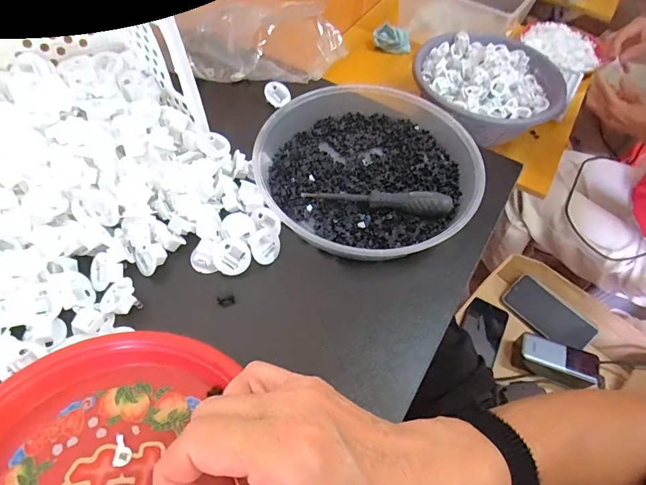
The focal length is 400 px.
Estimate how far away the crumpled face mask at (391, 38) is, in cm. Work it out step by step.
Opposite edges: (372, 38), (409, 38)
True size parallel to the image plane ≈ 9.2 cm
Apparent size = 409 − 372 = 37 px
Depth = focal length × true size ÷ apparent size = 400 × 9.2 ÷ 37 = 99.5 cm
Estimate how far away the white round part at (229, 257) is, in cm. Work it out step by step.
Opposite edges: (212, 257), (251, 257)
True size parallel to the image plane ≈ 3.6 cm
Apparent size = 251 − 212 = 39 px
Depth = focal length × true size ÷ apparent size = 400 × 3.6 ÷ 39 = 36.9 cm
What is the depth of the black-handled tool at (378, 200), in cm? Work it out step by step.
Opposite edges: (300, 195), (453, 206)
True size parallel to the image plane ≈ 15.4 cm
Apparent size = √((453 − 300)² + (206 − 195)²) = 153 px
Depth = focal length × true size ÷ apparent size = 400 × 15.4 ÷ 153 = 40.3 cm
